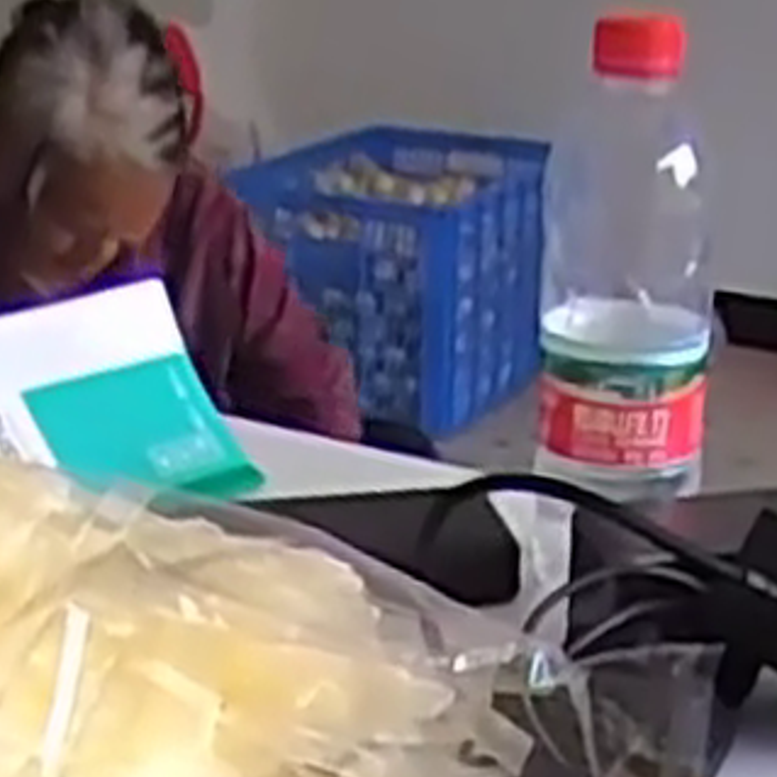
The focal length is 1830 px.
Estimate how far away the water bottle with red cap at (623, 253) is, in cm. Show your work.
Edge pixels: (638, 12), (619, 497)
Physical size ≈ 17.2 cm
Apparent size = √((638 - 619)² + (497 - 12)²) = 485 px
Depth = focal length × physical size / apparent size = 1830 × 17.2 / 485 = 64.9 cm
